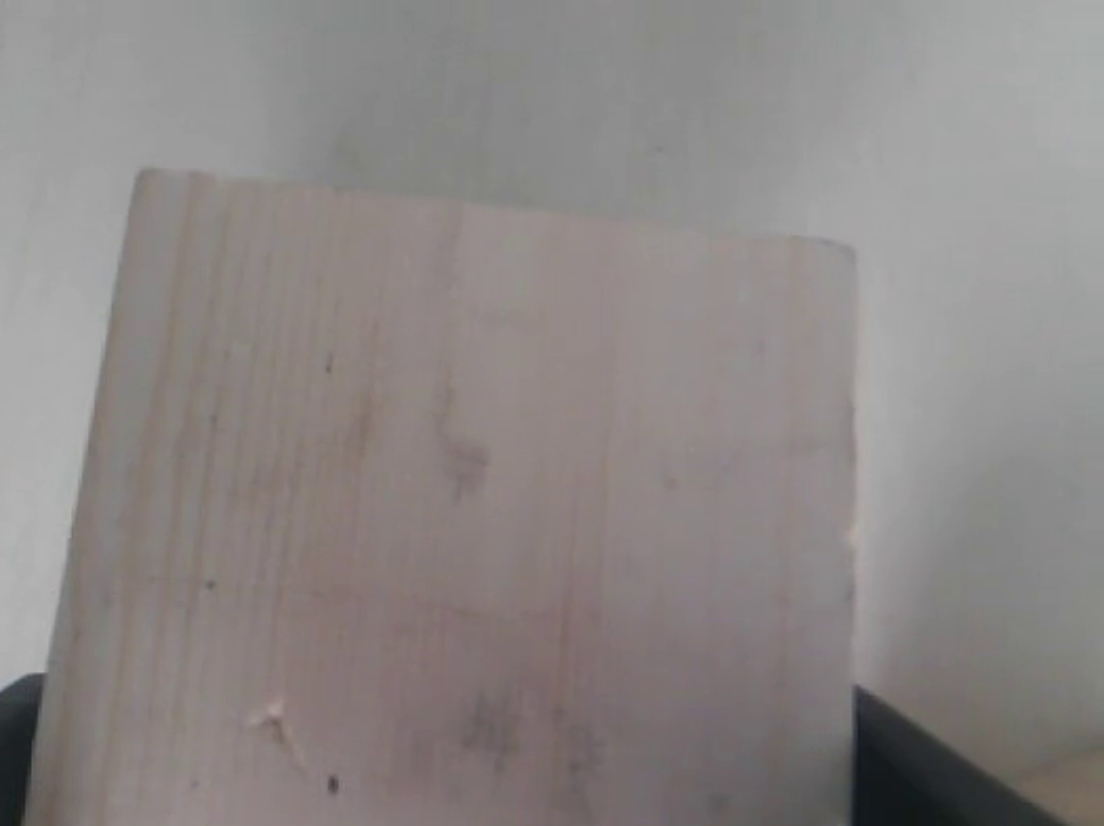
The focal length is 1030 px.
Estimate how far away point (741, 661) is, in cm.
9.5
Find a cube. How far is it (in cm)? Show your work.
Pixel: (453, 526)
Endpoints: (65, 558), (851, 642)
Apparent span = √((851 - 65)² + (642 - 558)²) = 790 px
True span ≈ 7.3 cm
Depth = focal length · true span / apparent span = 1030 · 7.3 / 790 = 9.5 cm
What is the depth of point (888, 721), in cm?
9.7
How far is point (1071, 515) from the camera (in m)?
0.18
